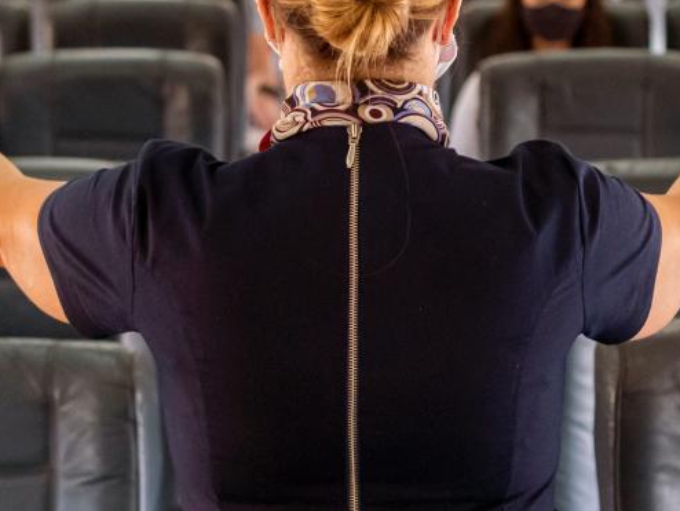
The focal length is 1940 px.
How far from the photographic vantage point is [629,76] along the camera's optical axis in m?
4.97

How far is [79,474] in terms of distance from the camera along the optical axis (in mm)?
2808

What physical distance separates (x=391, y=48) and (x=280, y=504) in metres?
0.48

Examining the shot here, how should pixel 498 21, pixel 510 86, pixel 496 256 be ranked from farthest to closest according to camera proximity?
pixel 498 21 → pixel 510 86 → pixel 496 256

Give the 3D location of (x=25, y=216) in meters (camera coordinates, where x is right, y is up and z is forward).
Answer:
(-0.34, 0.04, 2.09)

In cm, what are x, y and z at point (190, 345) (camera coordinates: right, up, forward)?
(-15, -9, 197)

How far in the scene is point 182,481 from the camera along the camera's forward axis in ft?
6.73

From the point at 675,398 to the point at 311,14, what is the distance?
1.04 meters

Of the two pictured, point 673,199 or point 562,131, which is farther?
point 562,131

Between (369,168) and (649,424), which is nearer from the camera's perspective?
(369,168)

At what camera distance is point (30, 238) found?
2070 millimetres

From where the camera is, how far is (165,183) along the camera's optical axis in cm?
195

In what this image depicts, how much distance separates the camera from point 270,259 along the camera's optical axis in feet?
6.31

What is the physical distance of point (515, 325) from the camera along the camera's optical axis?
1944mm

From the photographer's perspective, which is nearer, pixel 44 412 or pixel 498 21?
pixel 44 412

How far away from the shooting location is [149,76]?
5.00 m

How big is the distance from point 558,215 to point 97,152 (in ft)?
10.5

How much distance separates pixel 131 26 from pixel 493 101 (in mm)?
1638

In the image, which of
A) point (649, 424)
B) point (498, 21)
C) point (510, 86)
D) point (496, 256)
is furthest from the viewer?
point (498, 21)

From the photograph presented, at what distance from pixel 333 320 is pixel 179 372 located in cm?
18

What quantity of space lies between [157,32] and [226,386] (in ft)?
13.8

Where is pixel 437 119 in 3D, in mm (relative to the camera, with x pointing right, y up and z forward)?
(101, 142, 2028)

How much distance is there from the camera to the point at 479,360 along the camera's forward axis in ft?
6.36
